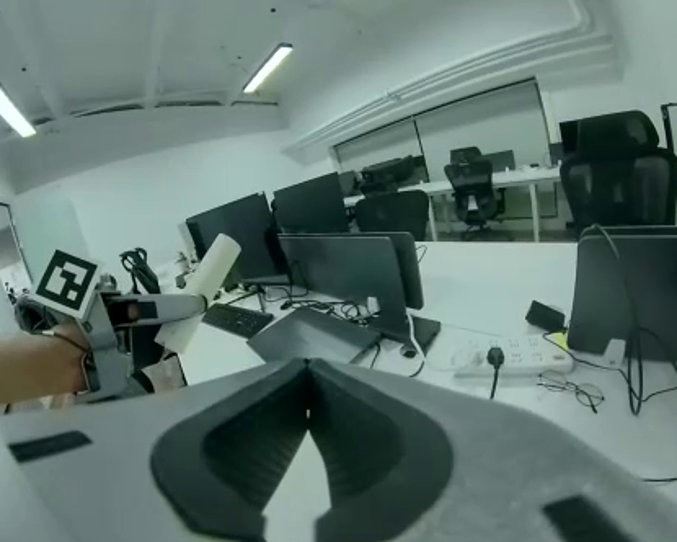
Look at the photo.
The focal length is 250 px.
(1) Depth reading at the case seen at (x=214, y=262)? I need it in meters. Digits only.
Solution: 0.30
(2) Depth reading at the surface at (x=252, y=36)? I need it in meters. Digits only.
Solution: 2.41
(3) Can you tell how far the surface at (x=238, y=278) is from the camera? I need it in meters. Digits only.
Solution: 1.09
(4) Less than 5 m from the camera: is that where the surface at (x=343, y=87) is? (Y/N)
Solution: Y
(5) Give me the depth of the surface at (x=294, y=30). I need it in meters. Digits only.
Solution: 2.44
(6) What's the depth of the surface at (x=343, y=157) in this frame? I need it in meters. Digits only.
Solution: 4.77
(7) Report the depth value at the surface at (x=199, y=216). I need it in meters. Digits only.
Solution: 1.04
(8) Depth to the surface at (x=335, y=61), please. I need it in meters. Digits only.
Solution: 3.35
